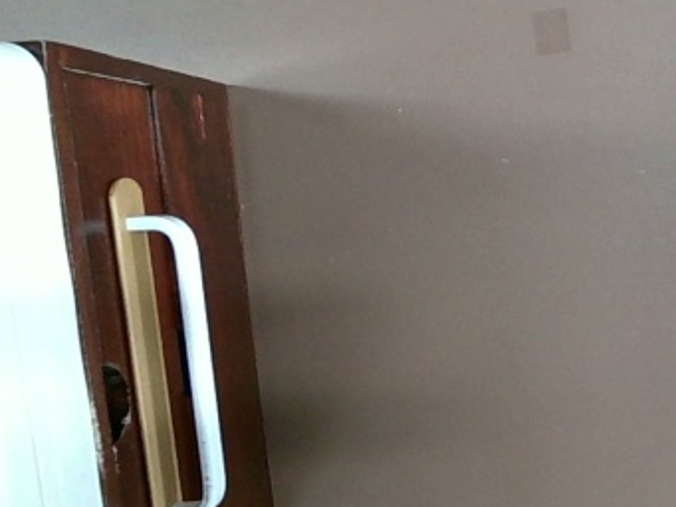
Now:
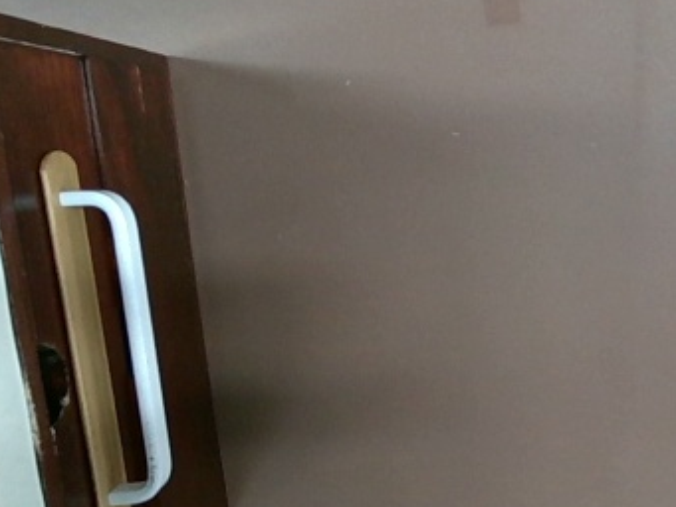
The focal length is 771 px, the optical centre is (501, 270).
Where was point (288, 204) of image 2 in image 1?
[340, 229]
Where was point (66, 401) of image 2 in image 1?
[127, 420]
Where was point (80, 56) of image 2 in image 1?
[147, 86]
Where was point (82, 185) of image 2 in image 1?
[146, 210]
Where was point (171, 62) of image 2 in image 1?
[231, 91]
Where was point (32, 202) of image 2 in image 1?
[101, 227]
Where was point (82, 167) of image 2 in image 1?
[147, 193]
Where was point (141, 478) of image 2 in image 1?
[196, 497]
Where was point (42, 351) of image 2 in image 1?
[107, 371]
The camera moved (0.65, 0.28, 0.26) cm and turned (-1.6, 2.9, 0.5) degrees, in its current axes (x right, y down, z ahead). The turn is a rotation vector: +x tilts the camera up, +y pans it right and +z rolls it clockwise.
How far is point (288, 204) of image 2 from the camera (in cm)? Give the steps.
Same point in image 1: (340, 229)
Lens distortion: small
Without the rotation = (340, 229) rotated by (1.6, -2.9, -0.5) degrees = (298, 208)
Shift in x = 298 − 288 = 10 px
Pixels from centre = 298 − 501 = -203 px
Depth = (focal length × move right − pixels from centre × move ahead) / shift = (771 × 0.65 − (-203) × 0.26) / 10 = (501.15 − (-52.78)) / 10 = 553.93 / 10 = 55.4 cm
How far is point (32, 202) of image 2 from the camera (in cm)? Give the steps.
Same point in image 1: (101, 227)
Lens distortion: small
Without the rotation = (101, 227) rotated by (1.6, -2.9, -0.5) degrees = (49, 208)
Shift in x = 49 − 32 = 17 px
Pixels from centre = 49 − 501 = -452 px
Depth = (focal length × move right − pixels from centre × move ahead) / shift = (771 × 0.65 − (-452) × 0.26) / 17 = (501.15 − (-117.52)) / 17 = 618.67 / 17 = 36.4 cm
